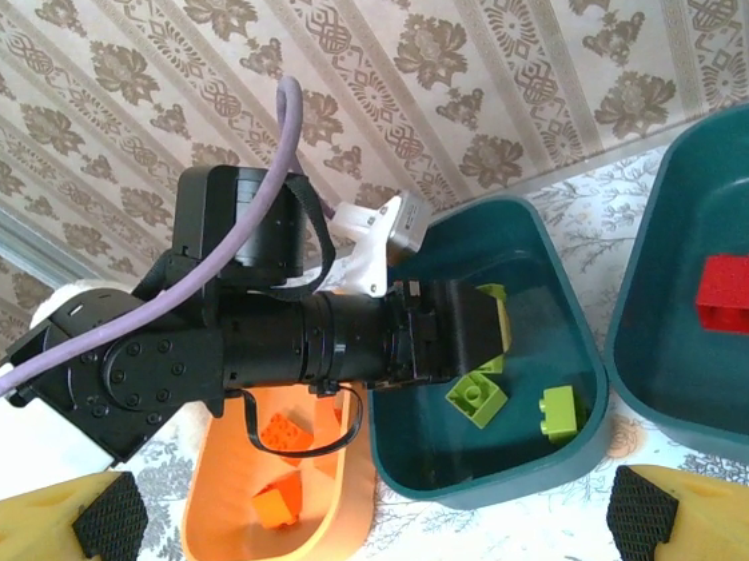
> Which way should the wrist camera pan, right or left, to bring the red brick located at (730, 293) to the middle of the image?
(1) right (2) left
1
> Would the orange tub located at (207, 542) be cut away before the middle if you cropped the photo bit by bit from its right side?
(1) no (2) yes
1
